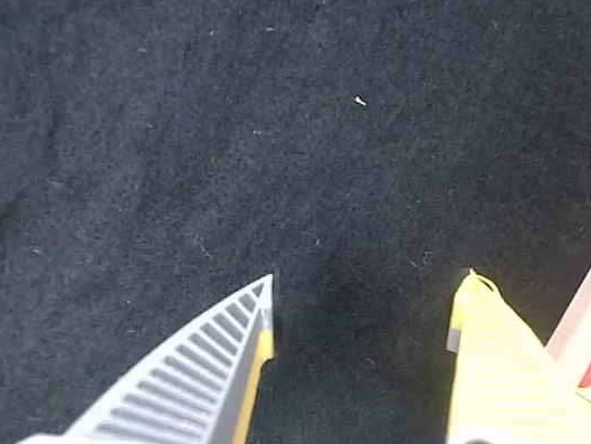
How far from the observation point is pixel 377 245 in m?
0.150

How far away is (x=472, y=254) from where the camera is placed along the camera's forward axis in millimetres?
152

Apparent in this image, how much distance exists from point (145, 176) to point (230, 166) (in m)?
0.024

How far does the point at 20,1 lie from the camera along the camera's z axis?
14.3 centimetres

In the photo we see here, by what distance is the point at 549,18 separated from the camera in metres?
0.150

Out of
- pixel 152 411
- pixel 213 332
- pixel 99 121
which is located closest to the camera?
pixel 152 411

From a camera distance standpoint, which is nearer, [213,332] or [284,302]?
[213,332]

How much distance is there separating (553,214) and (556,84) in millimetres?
39

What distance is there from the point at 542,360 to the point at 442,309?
5.4 cm

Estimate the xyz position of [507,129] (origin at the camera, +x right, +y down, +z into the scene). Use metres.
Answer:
(0.063, -0.028, 0.151)

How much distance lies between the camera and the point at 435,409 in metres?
0.154

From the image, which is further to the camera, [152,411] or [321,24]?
[321,24]

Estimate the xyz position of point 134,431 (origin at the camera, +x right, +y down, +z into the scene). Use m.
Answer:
(-0.025, 0.033, 0.082)

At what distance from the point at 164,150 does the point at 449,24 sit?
0.299ft

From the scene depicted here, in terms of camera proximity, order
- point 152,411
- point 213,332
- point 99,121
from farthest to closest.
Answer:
point 99,121 → point 213,332 → point 152,411

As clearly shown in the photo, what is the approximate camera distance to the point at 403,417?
0.153 metres

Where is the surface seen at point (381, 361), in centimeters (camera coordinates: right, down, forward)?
(2.6, 4.2, 15.2)

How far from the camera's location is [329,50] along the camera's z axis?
0.484 feet

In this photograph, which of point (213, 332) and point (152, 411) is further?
point (213, 332)

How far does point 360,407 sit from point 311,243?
0.168 feet

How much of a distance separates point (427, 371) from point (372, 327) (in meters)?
0.022

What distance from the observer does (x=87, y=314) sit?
0.483ft

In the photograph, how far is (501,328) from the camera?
109 mm
